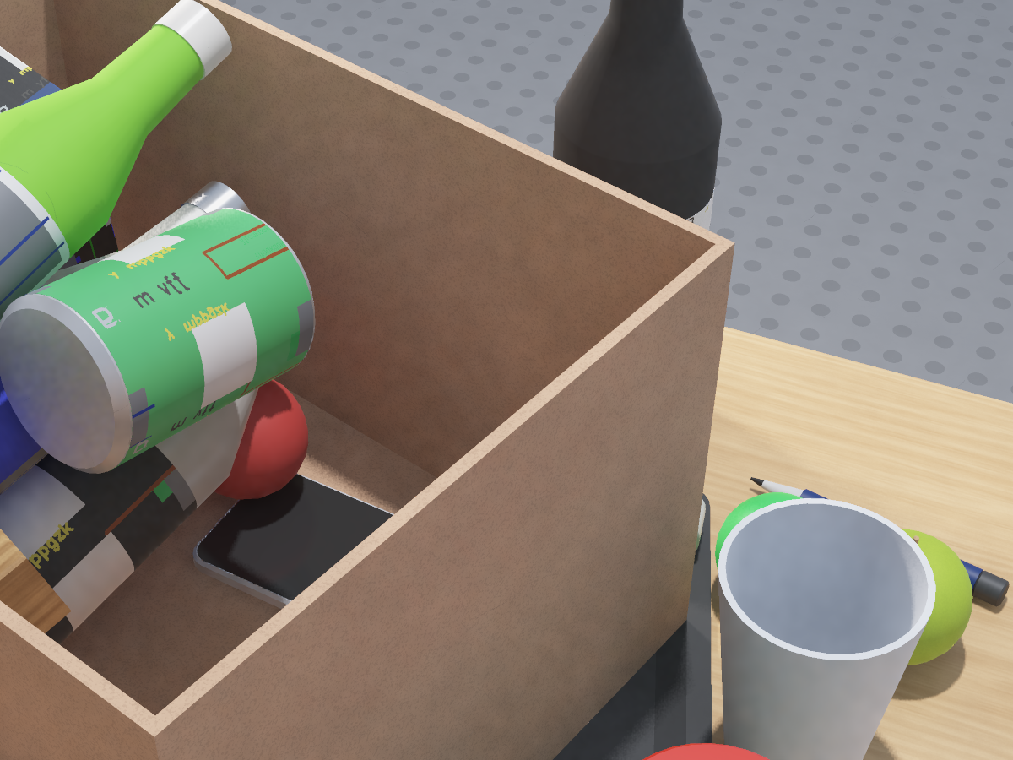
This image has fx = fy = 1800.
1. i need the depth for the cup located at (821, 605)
30.6 inches
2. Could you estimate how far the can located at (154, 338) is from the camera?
26.6 inches
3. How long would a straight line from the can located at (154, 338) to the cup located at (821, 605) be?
12.1 inches
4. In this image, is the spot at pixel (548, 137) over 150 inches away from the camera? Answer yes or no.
no
